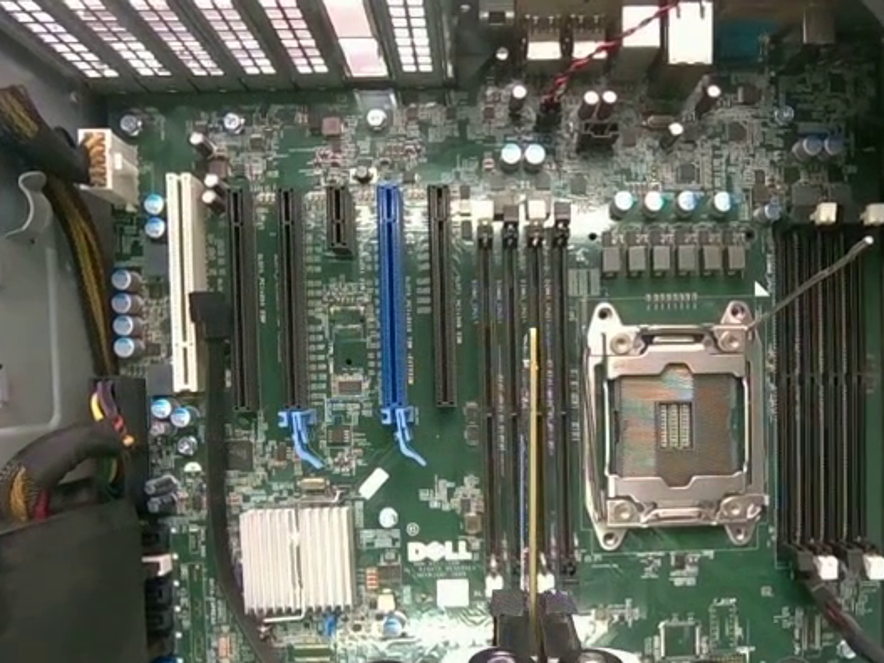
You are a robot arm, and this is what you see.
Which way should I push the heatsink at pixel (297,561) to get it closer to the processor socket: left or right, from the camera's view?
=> right
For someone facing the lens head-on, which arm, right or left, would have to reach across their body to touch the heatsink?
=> left
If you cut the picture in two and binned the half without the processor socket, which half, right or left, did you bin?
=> left
